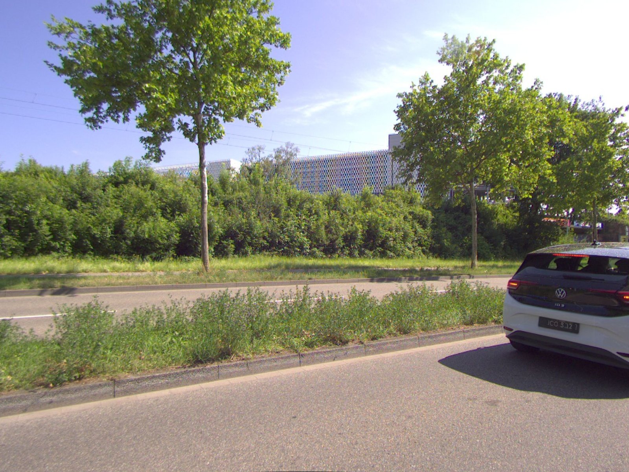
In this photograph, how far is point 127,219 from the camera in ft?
78.8

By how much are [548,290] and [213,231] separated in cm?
2196

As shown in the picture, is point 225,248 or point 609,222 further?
point 609,222

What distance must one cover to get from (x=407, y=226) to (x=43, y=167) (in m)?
29.7

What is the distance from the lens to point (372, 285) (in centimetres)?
1331

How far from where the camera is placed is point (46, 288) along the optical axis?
978 centimetres

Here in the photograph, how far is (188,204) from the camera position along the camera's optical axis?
26.2m

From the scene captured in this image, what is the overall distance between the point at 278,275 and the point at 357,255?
16713mm

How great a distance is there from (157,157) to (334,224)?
18007 mm

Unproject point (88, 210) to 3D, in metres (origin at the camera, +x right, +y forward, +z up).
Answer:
(-13.72, 23.16, 1.49)

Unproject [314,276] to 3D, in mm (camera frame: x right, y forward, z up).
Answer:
(-12, 14236, -1443)

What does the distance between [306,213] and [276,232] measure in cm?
383

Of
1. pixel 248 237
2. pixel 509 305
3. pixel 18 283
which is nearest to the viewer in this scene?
pixel 509 305

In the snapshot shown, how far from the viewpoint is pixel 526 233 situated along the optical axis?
43.9m

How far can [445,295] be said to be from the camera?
7.21 m

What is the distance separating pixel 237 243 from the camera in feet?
86.7

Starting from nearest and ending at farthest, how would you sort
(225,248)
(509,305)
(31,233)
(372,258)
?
(509,305)
(31,233)
(225,248)
(372,258)

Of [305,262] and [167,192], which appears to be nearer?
[305,262]

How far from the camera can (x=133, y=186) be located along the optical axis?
26.7m

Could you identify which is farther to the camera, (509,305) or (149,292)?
(149,292)

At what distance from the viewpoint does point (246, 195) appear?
101 ft

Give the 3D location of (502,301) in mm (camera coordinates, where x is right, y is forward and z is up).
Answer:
(2298, 4800, -766)

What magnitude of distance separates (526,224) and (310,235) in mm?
26555
